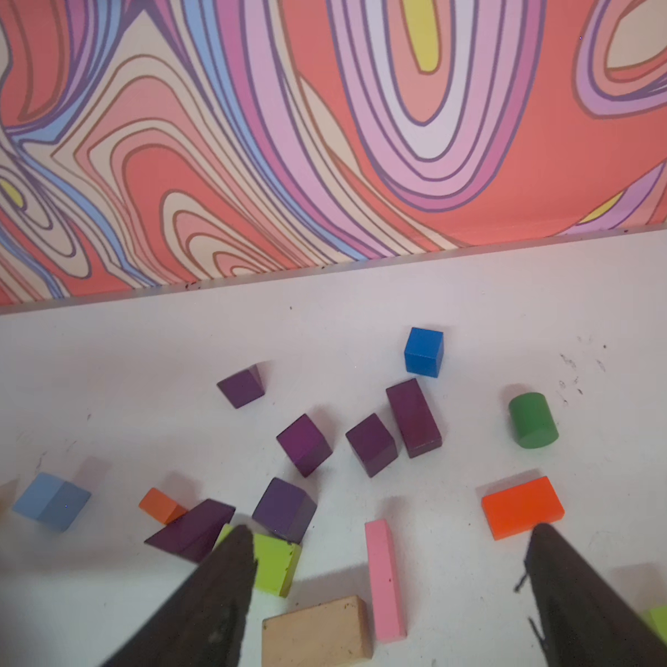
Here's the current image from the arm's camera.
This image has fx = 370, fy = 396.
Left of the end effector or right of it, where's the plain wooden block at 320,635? left
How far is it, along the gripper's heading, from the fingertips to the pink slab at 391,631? ~6.1 centimeters
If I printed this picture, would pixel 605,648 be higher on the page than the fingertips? no
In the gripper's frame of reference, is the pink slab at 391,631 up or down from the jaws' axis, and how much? down 15.6 centimeters
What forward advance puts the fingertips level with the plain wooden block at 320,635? ~6.0 centimeters
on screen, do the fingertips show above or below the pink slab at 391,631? above
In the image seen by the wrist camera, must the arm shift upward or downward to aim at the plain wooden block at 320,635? down
